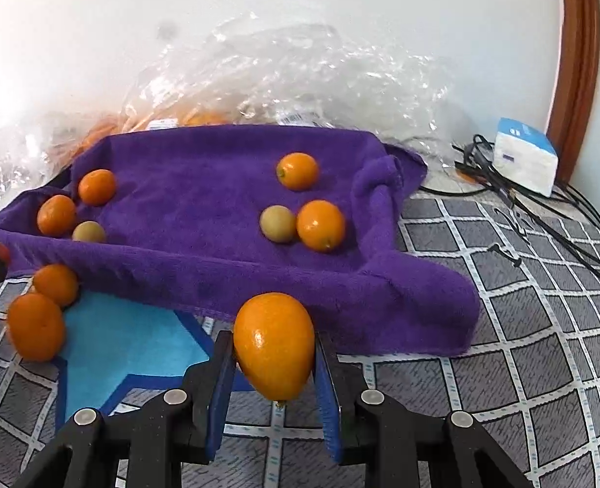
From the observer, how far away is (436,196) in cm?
26.0

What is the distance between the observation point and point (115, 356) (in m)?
0.135

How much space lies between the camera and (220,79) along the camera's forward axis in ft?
1.171

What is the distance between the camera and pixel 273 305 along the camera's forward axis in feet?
0.361

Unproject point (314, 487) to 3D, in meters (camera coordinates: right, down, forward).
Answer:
(0.008, 0.097, 0.092)

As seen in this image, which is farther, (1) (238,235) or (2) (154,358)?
(1) (238,235)

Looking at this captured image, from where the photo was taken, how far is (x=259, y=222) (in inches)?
8.56

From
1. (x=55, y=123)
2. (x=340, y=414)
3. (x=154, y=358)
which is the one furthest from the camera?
(x=55, y=123)

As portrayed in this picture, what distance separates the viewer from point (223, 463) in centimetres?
9.9

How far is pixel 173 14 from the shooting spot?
0.320 meters

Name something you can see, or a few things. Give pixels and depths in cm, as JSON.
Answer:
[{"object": "oval orange kumquat", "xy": [273, 344], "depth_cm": 10.0}]

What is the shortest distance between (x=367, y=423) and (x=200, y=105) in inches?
15.99

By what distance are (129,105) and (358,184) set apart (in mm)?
358

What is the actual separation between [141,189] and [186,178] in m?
0.047

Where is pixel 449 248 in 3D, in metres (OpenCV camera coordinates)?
(0.110, 0.002, 0.202)

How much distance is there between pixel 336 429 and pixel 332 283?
0.071 meters

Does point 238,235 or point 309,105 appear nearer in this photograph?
point 238,235

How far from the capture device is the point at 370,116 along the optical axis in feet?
1.147
